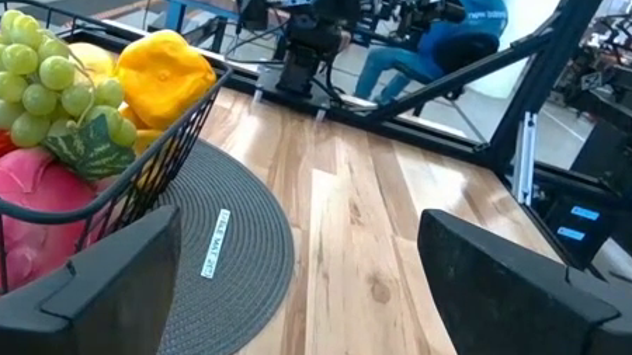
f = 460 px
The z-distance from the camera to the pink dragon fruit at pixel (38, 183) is 9 in.
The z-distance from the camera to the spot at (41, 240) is 9 in.
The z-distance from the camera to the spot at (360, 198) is 22 in.
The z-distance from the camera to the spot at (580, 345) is 3 in.
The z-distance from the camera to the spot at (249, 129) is 25 in.
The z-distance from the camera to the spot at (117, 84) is 10 in.
